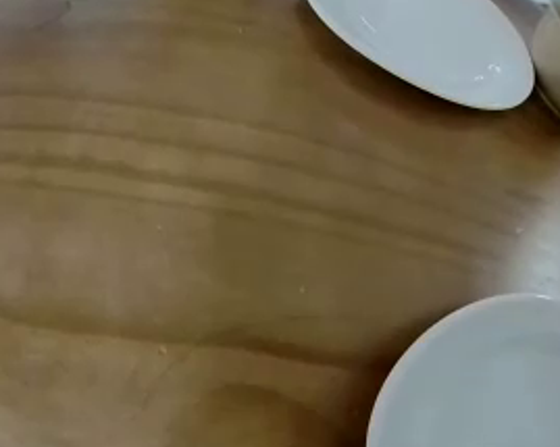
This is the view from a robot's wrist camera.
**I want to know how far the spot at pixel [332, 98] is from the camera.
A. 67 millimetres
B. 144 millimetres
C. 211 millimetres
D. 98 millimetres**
B. 144 millimetres

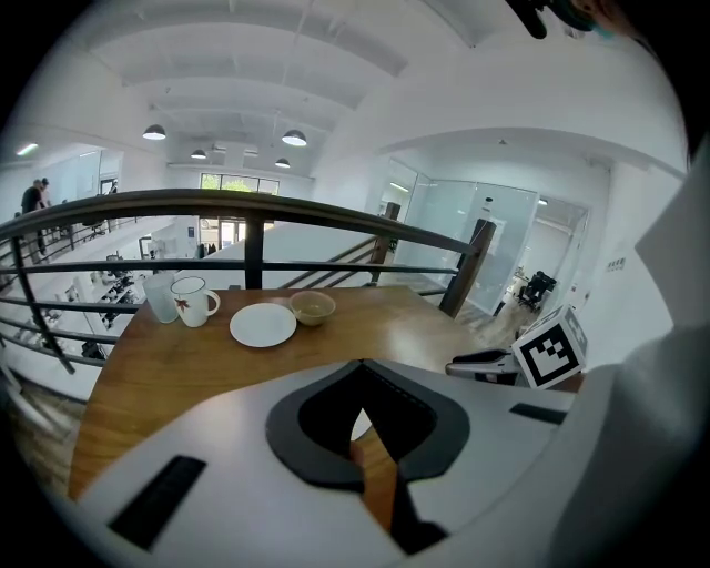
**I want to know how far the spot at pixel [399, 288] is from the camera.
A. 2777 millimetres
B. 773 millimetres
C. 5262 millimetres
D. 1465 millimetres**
B. 773 millimetres

